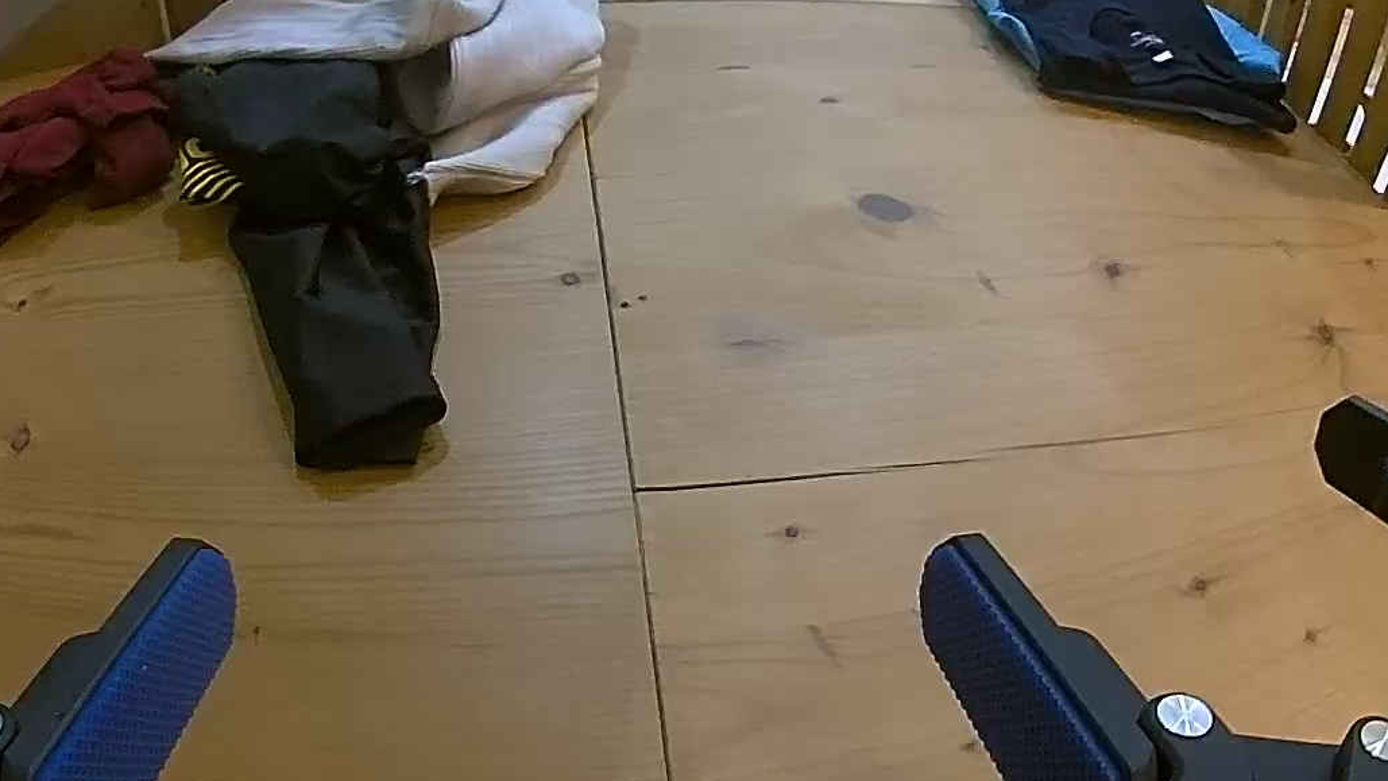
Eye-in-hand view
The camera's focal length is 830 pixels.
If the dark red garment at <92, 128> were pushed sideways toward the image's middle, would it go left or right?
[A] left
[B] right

B

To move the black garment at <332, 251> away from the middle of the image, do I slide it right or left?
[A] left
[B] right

A

